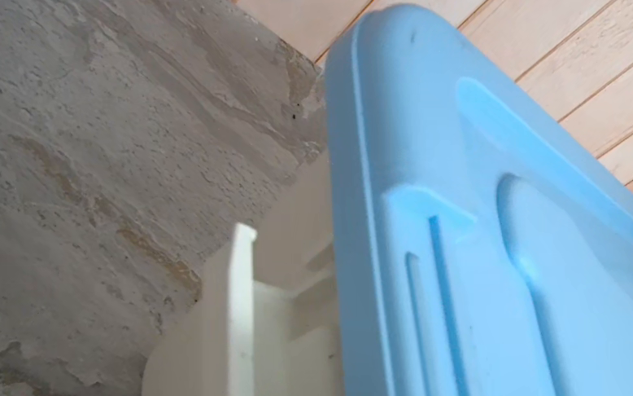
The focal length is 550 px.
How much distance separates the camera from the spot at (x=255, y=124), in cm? Looks like 38.1 centimetres.
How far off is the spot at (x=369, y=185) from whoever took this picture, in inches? The depth is 4.8 inches.
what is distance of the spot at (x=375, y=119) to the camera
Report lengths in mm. That's 135 millimetres.
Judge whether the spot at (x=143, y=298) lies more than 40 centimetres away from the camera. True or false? false
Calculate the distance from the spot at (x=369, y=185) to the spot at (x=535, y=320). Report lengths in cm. Roughly 5.5 centimetres.
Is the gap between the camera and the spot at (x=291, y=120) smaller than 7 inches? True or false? false
